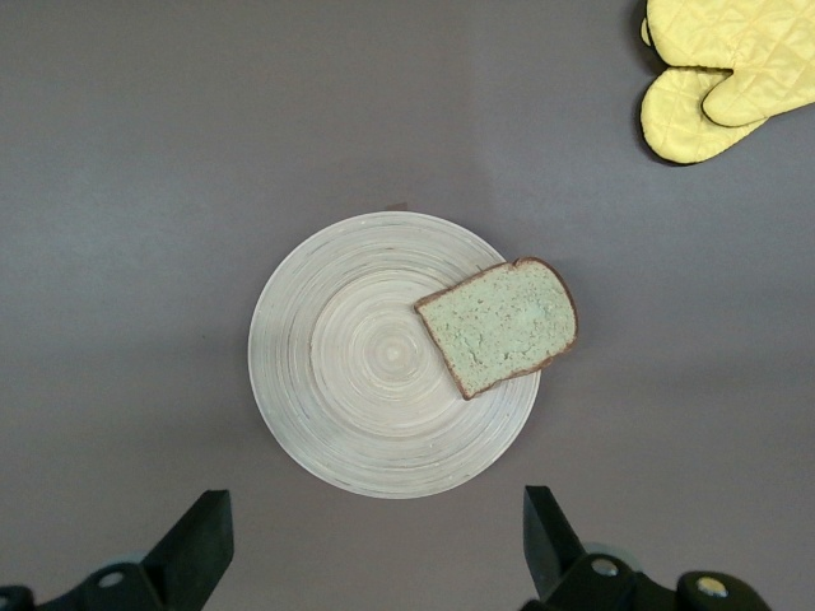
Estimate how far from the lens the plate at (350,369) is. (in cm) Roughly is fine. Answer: 53cm.
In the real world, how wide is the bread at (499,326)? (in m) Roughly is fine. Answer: 0.14m.
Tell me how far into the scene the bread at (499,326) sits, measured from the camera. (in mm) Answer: 488mm.
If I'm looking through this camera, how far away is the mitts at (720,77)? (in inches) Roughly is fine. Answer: 19in.
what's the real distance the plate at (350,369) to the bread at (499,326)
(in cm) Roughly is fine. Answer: 17cm.
